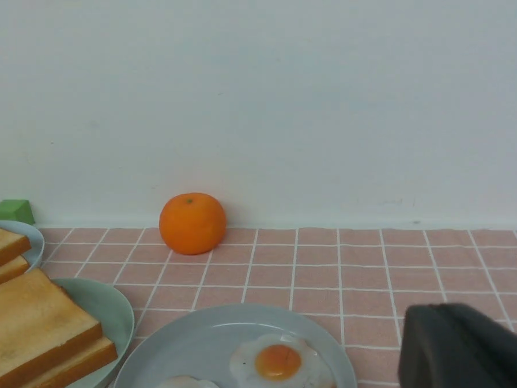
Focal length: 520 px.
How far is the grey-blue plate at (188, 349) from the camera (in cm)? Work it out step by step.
Physical size: about 18.1 cm
Edge pixels: (127, 359), (348, 359)
Size in pixels = 348 - 127 = 221 px
Depth = focal length * physical size / size in pixels = 520 * 18.1 / 221 = 42.6 cm
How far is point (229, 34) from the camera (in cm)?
53.0
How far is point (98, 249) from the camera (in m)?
0.630
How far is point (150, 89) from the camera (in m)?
0.574
